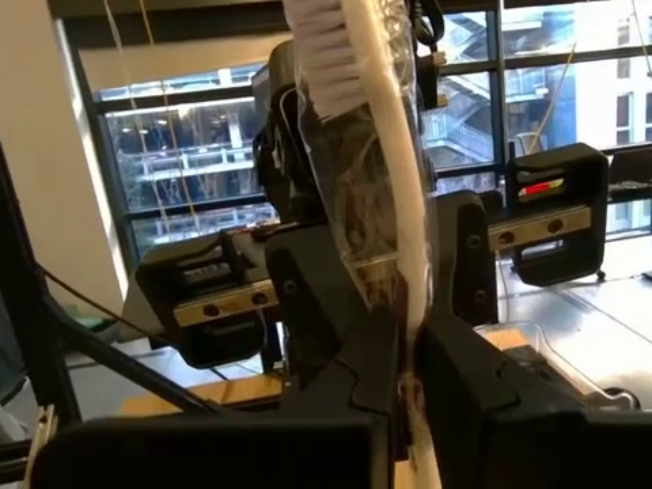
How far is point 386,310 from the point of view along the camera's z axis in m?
0.10

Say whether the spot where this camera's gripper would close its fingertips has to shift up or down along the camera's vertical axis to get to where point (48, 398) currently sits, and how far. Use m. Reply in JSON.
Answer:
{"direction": "down", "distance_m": 0.195}

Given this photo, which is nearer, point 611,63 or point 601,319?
point 601,319

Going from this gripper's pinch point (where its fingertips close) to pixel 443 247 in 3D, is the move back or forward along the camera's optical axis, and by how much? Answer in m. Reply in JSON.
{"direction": "forward", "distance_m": 0.040}

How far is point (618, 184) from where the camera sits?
2.40 m

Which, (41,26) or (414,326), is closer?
(414,326)

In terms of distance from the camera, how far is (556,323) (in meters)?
2.68

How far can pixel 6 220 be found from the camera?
0.59 meters

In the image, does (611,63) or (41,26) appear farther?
(611,63)

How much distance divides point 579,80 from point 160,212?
360.6cm

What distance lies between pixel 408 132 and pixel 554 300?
3357 mm

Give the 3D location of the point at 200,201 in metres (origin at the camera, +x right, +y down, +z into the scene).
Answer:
(-1.000, -0.346, 3.674)

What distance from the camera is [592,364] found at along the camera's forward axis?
2.21m

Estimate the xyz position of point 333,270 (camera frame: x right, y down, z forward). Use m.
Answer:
(0.003, 0.009, 0.149)

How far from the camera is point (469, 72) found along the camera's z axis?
3.42 meters

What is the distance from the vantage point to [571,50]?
11.179 feet

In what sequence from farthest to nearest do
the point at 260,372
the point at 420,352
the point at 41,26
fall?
the point at 41,26 > the point at 260,372 > the point at 420,352

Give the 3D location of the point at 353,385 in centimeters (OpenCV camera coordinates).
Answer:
(0.4, 2.1, 6.5)

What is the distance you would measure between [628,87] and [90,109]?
14.265 feet

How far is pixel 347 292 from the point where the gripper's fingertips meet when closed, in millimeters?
41

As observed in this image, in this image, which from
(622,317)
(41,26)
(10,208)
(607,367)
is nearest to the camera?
(10,208)

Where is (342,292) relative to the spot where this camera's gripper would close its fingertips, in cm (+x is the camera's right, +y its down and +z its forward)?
(-1.6, -0.2, 3.9)

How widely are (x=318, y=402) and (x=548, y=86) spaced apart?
13.395 feet

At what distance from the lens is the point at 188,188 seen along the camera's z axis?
11.974ft

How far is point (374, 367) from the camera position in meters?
0.07

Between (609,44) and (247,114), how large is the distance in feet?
10.00

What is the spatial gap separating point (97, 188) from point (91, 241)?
1.289 ft
